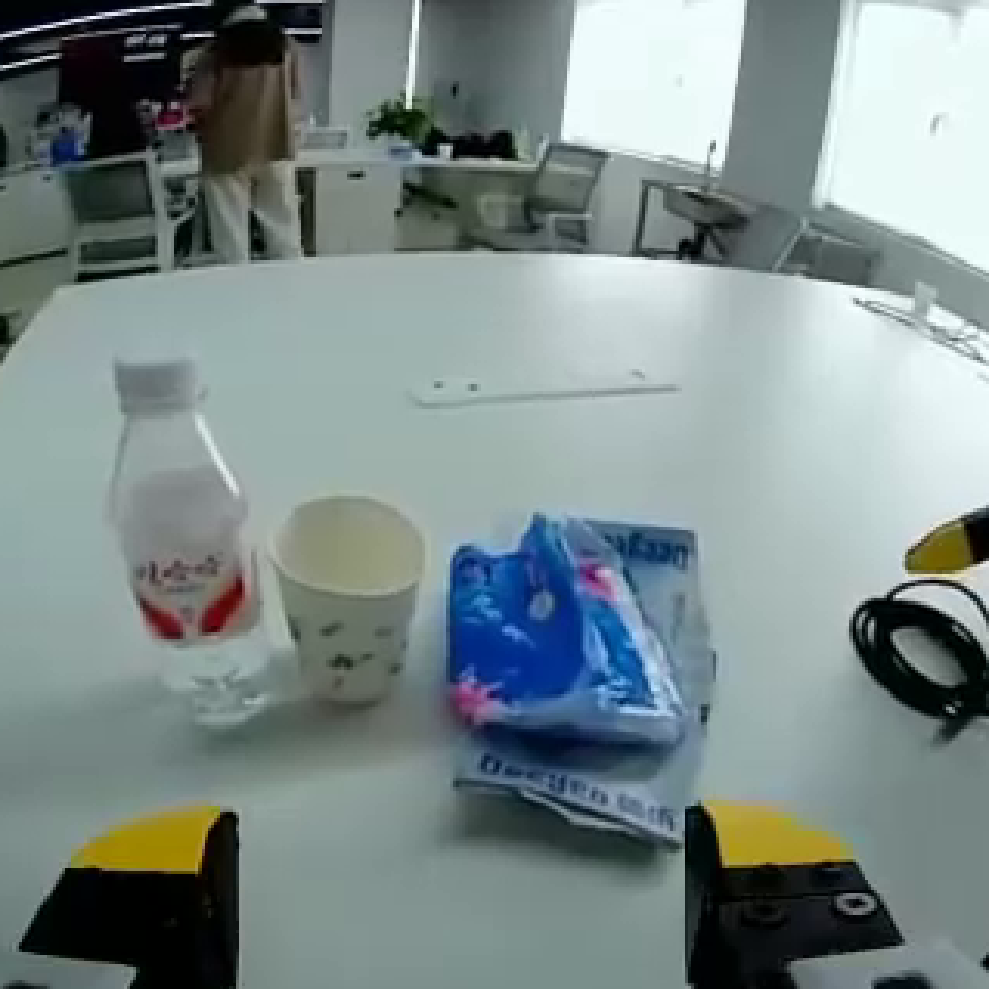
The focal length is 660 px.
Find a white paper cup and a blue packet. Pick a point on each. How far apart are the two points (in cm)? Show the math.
White paper cup: at (342, 550), depth ≈ 29.9 cm
Blue packet: at (556, 655), depth ≈ 29.6 cm
Gap across the image ≈ 11.0 cm
Depth gap = 29.9 - 29.6 = 0.3 cm
Distance = √(gap across the image² + depth gap²) = √(11.0² + 0.3²) = 11.0 cm
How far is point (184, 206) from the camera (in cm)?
237.7
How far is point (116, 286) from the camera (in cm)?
86.6
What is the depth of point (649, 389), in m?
0.649
